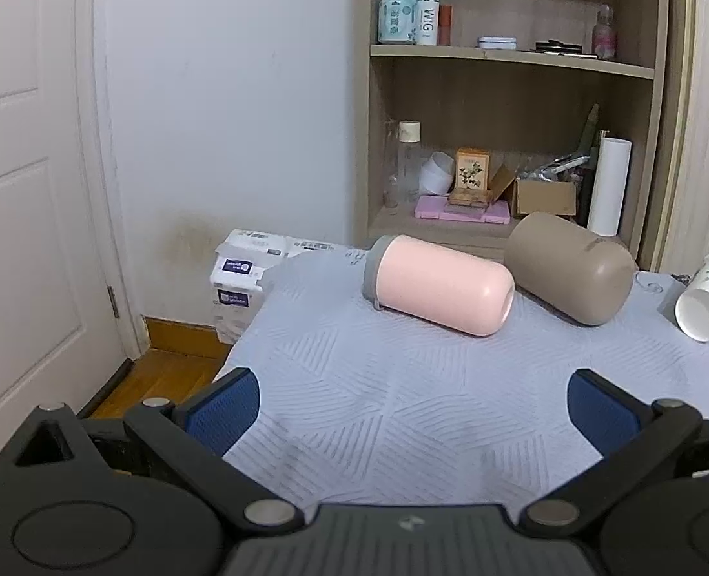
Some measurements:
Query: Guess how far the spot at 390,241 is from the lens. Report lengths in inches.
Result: 16 in.
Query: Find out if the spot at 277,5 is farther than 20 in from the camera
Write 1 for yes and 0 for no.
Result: 1
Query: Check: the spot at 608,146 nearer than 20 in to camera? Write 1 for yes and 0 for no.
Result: 0
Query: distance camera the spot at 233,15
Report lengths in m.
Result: 1.05 m.
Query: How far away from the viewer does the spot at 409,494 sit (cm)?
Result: 24 cm.
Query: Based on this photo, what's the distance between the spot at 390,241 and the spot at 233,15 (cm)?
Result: 97 cm.
